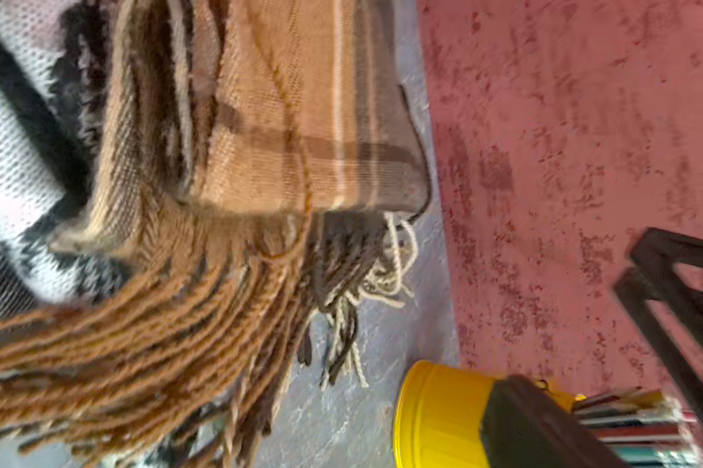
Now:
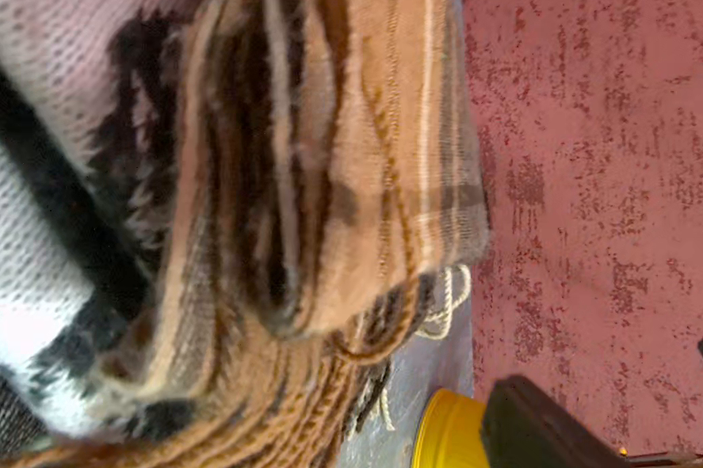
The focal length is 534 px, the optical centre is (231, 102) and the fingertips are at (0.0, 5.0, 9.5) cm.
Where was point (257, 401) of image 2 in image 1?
[180, 264]
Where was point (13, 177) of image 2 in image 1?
[3, 107]
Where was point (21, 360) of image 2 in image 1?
[13, 236]
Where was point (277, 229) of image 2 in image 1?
[179, 132]
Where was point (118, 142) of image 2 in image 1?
[67, 75]
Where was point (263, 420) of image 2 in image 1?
[190, 285]
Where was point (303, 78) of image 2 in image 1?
[194, 33]
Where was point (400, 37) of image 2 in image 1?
[303, 20]
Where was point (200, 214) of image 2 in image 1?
[126, 123]
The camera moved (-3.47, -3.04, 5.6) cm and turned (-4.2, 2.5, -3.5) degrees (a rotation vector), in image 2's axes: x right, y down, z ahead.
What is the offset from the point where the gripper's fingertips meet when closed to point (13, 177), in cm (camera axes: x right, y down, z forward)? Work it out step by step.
Match in image 1: (3, 107)
Lens distortion: small
With the camera's turn undone = (3, 107) rotated by (4.2, -2.5, 3.5) degrees = (-24, 53)
Shift in y = 53 - 177 = -124 px
Pixels from centre = 53 - 102 = -49 px
Depth = (focal length * move down - pixels from centre * move ahead) / shift = (534 * (-3.04) - (-49) * 5.6) / (-124) = (-1623.36 - (-274.4)) / (-124) = -1348.96 / (-124) = 10.9 cm
Right of the camera = (x - centre x) * depth / focal length = (13 - 231) * 10.9 / 534 = -4.4 cm
Down from the camera = (y - centre y) * depth / focal length = (177 - 102) * 10.9 / 534 = 1.5 cm
Offset = (right, down, depth) - fingertips = (-4.4, 1.5, 10.9) - (0.0, 5.0, 9.5) = (-4.4, -3.5, 1.4) cm
Is that point where the fingertips would close? no
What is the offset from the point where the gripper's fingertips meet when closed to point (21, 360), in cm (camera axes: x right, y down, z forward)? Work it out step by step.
Match in image 1: (13, 236)
Lens distortion: small
With the camera's turn undone = (13, 236) rotated by (4.2, -2.5, 3.5) degrees = (-18, 183)
Shift in y = 183 - 360 = -177 px
Pixels from centre = 183 - 102 = 81 px
Depth = (focal length * move down - pixels from centre * move ahead) / shift = (534 * (-3.04) - 81 * 5.6) / (-177) = (-1623.36 - 453.6) / (-177) = -2076.96 / (-177) = 11.7 cm
Right of the camera: about -4.6 cm
Down from the camera: about 5.3 cm
Offset = (right, down, depth) - fingertips = (-4.6, 5.3, 11.7) - (0.0, 5.0, 9.5) = (-4.6, 0.3, 2.2) cm
Is that point where the fingertips would close? no
